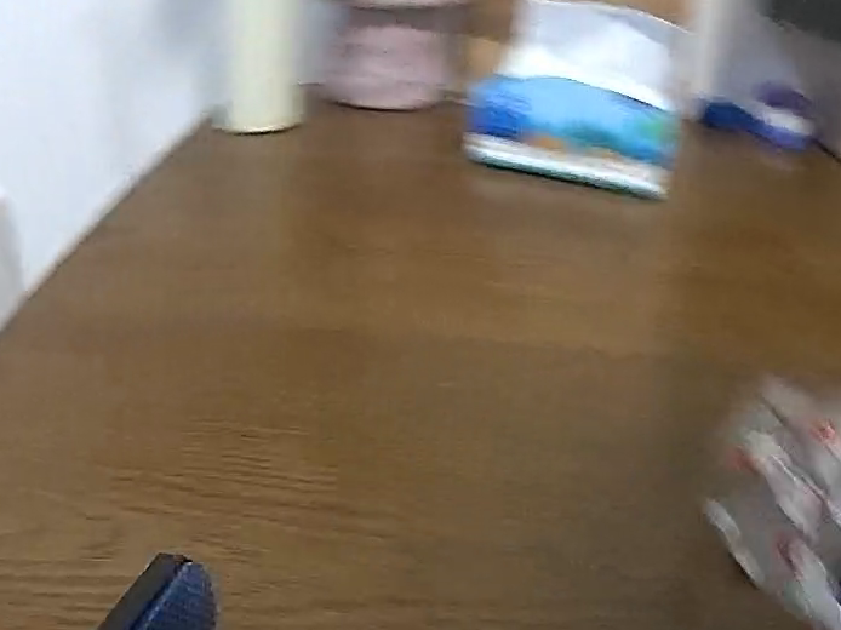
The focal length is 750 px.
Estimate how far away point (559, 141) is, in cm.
49.5
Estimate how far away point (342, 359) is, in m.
0.313
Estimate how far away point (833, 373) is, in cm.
35.3
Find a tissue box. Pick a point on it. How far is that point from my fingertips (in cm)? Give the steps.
Where the fingertips would meet: pixel (525, 538), depth ≈ 13.1 cm
Tissue box: pixel (582, 101), depth ≈ 49.7 cm
Forward = object depth - fingertip depth = 49.7 - 13.1 = 36.6 cm
Right of the fingertips ≈ 3.9 cm
Down from the fingertips ≈ -20.2 cm
Straight-line distance = √(forward² + right² + down²) = √(36.6² + 3.9² + (-20.2)²) = 42.0 cm
